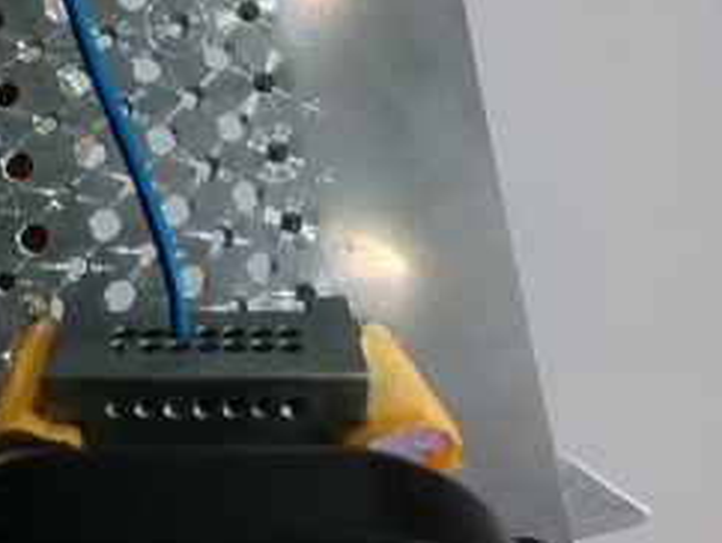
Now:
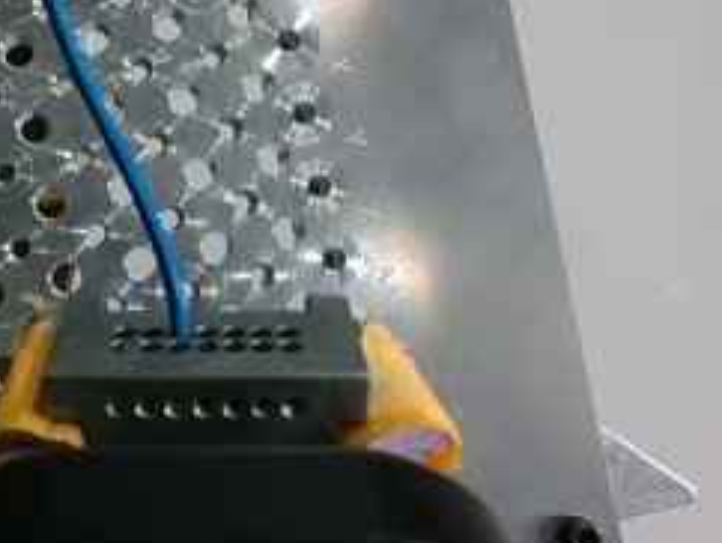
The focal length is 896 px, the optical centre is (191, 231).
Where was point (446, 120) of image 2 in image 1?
[412, 160]
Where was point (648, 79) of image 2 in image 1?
[605, 119]
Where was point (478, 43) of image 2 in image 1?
[444, 86]
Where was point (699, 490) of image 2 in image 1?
[650, 512]
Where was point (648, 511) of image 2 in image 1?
[602, 531]
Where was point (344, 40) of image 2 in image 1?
[316, 83]
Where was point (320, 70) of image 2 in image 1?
[293, 111]
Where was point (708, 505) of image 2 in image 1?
[657, 523]
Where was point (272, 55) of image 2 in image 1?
[248, 96]
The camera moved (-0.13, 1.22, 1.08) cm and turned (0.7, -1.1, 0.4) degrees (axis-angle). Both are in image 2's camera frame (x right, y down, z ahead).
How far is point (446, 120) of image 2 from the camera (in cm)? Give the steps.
In image 1: (412, 160)
Lens distortion: small
Corrected for the turn = (412, 160) rotated by (-0.7, 1.1, -0.4) degrees = (430, 169)
Parallax in y = 169 - 120 = 49 px
Pixels from centre = 169 - 231 = -62 px
Depth = (focal length * move down - pixels from centre * move ahead) / parallax = (896 * 1.22 - (-62) * 1.08) / 49 = (1093.12 - (-66.96)) / 49 = 1160.08 / 49 = 23.7 cm
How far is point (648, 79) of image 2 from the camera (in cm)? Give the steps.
In image 1: (605, 119)
Lens distortion: small
Corrected for the turn = (605, 119) rotated by (-0.7, 1.1, -0.4) degrees = (625, 126)
Parallax in y = 126 - 79 = 47 px
Pixels from centre = 126 - 231 = -105 px
Depth = (focal length * move down - pixels from centre * move ahead) / parallax = (896 * 1.22 - (-105) * 1.08) / 47 = (1093.12 - (-113.4)) / 47 = 1206.52 / 47 = 25.7 cm
